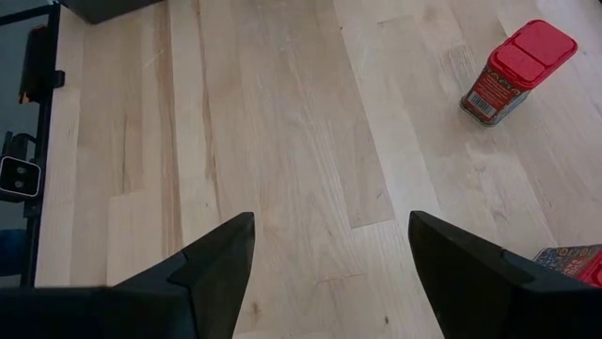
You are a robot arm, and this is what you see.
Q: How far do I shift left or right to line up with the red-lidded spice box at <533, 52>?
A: Right by 19.4cm.
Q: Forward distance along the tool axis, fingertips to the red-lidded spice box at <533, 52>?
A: Approximately 18.8cm.
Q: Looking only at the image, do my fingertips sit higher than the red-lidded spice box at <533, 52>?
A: No.
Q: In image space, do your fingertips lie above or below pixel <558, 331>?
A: Above.
